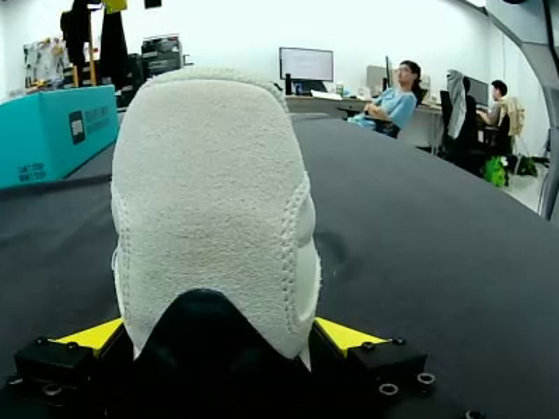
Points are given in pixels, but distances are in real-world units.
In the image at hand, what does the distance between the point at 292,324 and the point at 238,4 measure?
3394mm

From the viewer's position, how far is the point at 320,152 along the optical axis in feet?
1.63

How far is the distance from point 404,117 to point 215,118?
247.0cm

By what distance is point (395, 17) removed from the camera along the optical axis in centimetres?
300.2

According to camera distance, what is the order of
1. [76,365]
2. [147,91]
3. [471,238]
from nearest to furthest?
1. [76,365]
2. [147,91]
3. [471,238]

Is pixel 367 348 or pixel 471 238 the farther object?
pixel 471 238

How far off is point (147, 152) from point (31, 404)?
0.07 meters

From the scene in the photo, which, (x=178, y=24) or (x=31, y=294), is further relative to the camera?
(x=178, y=24)

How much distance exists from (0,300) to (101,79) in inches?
98.78

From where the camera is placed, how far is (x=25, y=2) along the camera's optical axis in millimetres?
1873

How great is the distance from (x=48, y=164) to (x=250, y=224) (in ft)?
1.32

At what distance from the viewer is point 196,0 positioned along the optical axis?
249.2cm

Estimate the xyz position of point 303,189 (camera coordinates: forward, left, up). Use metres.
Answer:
(0.081, -0.007, 0.005)

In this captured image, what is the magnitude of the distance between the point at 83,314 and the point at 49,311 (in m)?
0.03

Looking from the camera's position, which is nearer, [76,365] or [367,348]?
[76,365]

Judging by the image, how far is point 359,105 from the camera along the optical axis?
265.9 centimetres

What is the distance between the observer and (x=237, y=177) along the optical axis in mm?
76

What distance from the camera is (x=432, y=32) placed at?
10.352 feet

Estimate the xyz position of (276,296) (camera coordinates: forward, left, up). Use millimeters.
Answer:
(78, 0, -23)

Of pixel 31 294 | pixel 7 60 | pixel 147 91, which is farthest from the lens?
pixel 7 60

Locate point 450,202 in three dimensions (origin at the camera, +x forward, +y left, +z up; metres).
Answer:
(0.309, -0.205, 0.008)

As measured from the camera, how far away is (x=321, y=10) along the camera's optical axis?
2.82 meters

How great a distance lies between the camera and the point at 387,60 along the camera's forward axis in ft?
9.52
